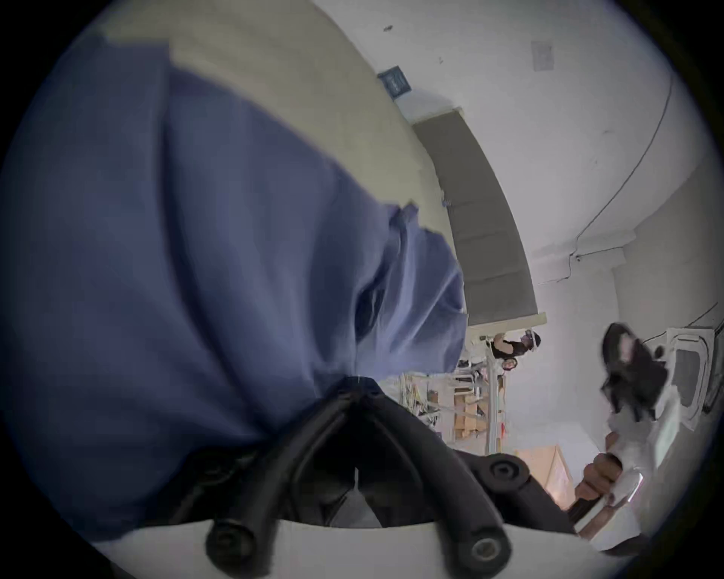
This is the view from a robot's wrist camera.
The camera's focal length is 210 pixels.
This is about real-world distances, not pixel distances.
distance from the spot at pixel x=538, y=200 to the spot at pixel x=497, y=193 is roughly 1.926 m
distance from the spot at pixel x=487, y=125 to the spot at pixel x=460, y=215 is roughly 0.934 m
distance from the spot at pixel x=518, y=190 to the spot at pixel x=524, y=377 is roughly 3.679 m
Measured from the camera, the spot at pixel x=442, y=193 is 0.805 m away.
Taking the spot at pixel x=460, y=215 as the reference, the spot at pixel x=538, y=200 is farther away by 1.004 m.
